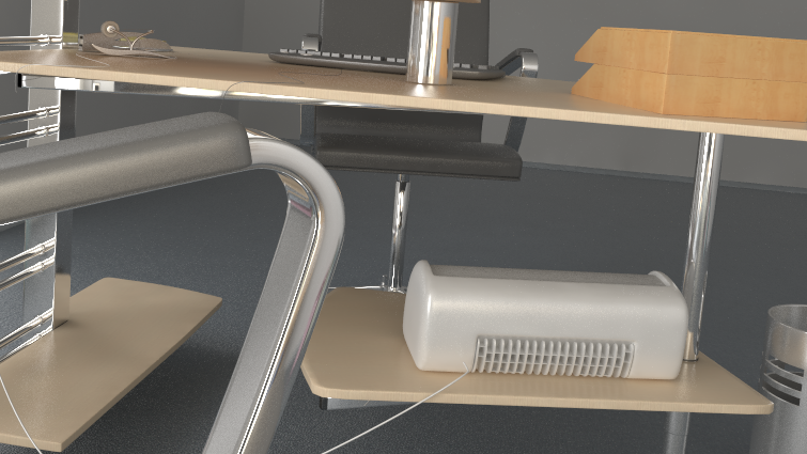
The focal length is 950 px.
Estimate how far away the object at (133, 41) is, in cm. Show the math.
Edge pixels: (83, 35), (172, 56)
Physical size ≈ 17.5 cm
Size in pixels = sqrt((172 - 83)^2 + (56 - 35)^2) = 91 px
Distance = focal length * physical size / size in pixels = 950 * 17.5 / 91 = 182.7 cm
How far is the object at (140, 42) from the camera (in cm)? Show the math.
Edge pixels: (115, 45), (171, 50)
Physical size ≈ 12.6 cm
Size in pixels = sqrt((171 - 115)^2 + (50 - 45)^2) = 56 px
Distance = focal length * physical size / size in pixels = 950 * 12.6 / 56 = 213.8 cm
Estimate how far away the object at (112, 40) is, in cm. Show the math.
Edge pixels: (78, 40), (138, 36)
Physical size ≈ 12.0 cm
Size in pixels = sqrt((138 - 78)^2 + (40 - 36)^2) = 60 px
Distance = focal length * physical size / size in pixels = 950 * 12.0 / 60 = 190.0 cm
